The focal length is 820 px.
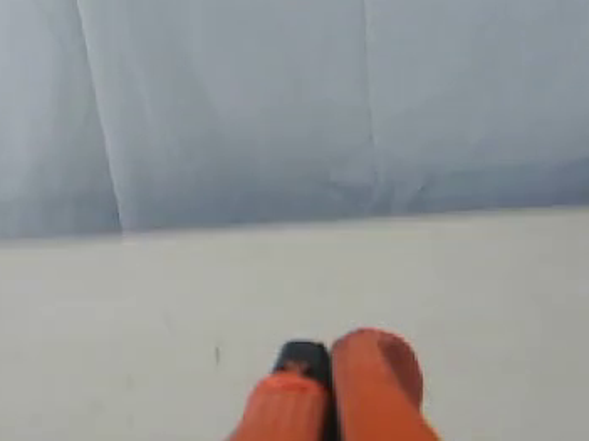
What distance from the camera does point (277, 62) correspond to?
71.8 centimetres

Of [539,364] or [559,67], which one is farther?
[559,67]

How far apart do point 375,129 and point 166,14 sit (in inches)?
8.16

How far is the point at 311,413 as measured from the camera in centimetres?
9.3

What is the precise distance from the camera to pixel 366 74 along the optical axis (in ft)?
2.343

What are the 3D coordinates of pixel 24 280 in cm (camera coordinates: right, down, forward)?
(-21.2, 4.7, 66.8)

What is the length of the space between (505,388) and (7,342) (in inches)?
13.25

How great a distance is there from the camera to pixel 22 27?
2.399 feet

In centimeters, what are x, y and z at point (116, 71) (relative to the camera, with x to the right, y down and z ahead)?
(-15.8, -13.3, 73.8)

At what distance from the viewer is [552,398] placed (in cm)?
47.3

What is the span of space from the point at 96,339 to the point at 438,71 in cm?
35.8

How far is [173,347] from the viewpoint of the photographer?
1.837ft

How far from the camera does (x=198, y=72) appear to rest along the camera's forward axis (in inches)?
28.76

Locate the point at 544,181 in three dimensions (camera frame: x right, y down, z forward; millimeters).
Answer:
(227, -35, 740)

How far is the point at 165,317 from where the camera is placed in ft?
1.957

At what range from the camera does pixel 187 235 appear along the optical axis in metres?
0.714

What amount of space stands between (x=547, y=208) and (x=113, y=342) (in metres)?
0.407

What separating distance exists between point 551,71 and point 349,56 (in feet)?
0.571

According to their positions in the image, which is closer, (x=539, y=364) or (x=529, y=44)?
(x=539, y=364)

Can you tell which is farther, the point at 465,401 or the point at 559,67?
the point at 559,67

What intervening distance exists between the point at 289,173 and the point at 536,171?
0.735ft
